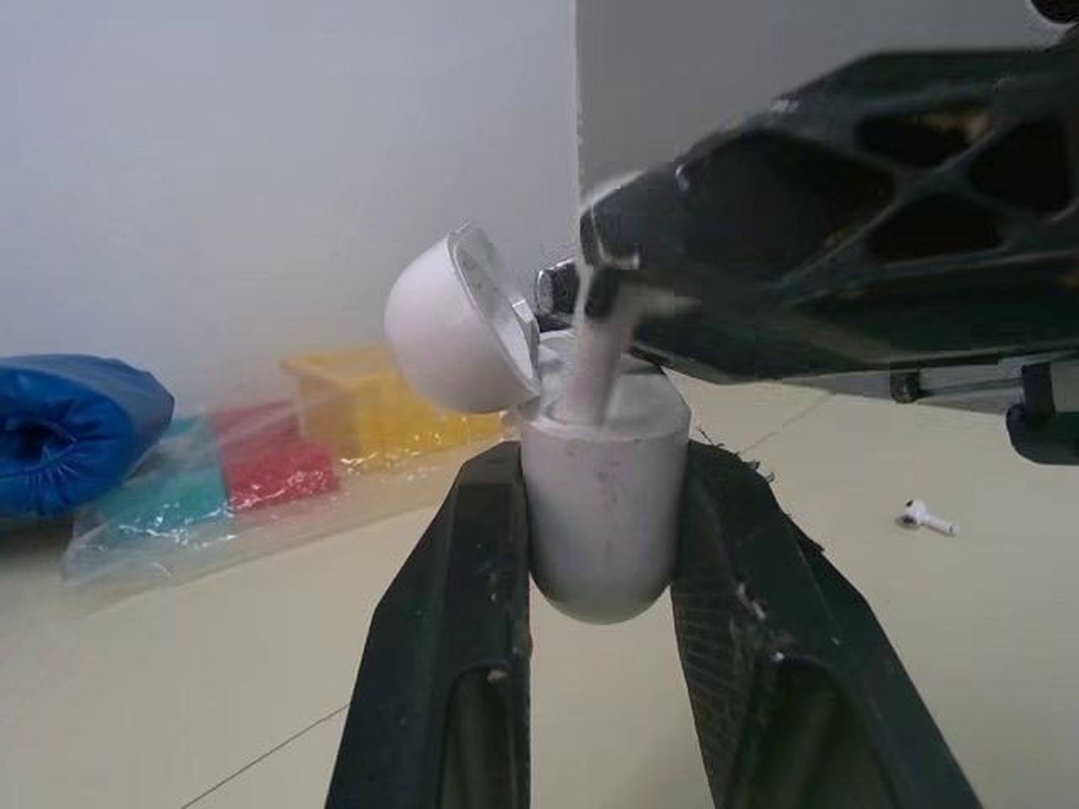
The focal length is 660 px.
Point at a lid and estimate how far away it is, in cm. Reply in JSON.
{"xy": [444, 319], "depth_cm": 7.0}
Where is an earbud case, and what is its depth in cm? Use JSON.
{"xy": [602, 506], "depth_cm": 7.5}
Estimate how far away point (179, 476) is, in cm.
44.5
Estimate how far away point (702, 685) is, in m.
0.072
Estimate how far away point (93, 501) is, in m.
0.413
